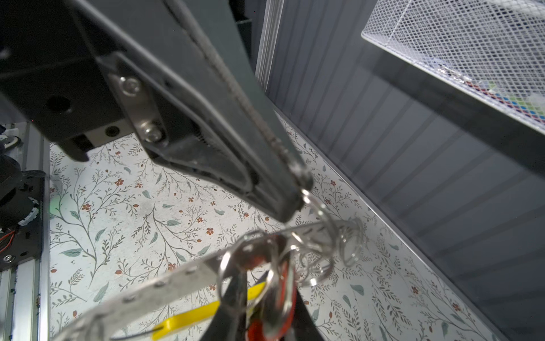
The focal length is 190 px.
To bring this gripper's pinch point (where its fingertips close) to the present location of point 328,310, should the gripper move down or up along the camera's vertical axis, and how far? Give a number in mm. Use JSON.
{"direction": "down", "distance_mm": 218}

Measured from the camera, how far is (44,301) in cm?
31.4

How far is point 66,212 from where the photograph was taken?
0.405 meters

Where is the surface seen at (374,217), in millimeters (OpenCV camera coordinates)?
(324, 138, 549)

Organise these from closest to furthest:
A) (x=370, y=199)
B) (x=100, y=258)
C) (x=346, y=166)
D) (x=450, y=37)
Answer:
(x=450, y=37) → (x=100, y=258) → (x=370, y=199) → (x=346, y=166)

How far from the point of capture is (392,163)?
1.724 feet

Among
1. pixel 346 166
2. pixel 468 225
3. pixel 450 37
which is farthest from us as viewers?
pixel 346 166

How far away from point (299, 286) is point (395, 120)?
444mm

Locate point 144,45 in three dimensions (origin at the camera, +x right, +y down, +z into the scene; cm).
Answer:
(-3.0, -2.9, 4.8)

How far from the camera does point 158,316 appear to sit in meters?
0.327

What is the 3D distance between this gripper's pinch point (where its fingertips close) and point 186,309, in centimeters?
33.9

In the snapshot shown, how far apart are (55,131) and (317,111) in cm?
69.6

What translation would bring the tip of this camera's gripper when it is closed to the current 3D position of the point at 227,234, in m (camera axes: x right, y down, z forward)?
(-0.079, 0.098, 0.346)

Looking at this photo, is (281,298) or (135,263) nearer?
(281,298)

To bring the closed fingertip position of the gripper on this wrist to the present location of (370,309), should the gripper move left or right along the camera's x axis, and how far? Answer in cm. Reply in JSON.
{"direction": "right", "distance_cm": 22.6}

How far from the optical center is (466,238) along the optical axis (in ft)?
1.434

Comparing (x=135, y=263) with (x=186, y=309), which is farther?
(x=135, y=263)

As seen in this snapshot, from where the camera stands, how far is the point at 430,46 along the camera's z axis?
1.039ft

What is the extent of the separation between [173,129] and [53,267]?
466mm

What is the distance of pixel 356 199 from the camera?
578 mm

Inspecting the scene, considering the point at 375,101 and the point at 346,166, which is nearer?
the point at 375,101

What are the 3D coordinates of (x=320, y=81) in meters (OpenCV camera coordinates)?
(0.195, -0.266, 0.643)

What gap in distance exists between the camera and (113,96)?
0.237ft

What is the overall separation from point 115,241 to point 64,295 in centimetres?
9.7

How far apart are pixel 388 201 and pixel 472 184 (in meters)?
0.186

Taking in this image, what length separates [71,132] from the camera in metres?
0.078

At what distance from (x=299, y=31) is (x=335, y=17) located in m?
0.140
